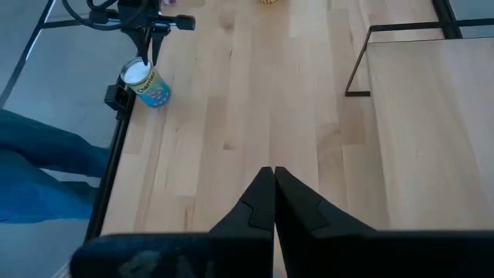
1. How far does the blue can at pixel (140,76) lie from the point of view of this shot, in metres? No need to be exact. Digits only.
0.50
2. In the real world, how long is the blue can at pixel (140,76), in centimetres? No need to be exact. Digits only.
12
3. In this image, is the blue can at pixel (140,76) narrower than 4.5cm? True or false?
false
